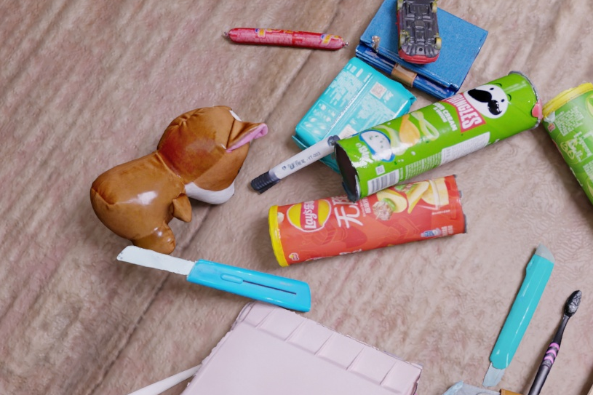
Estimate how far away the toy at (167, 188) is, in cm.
75.0
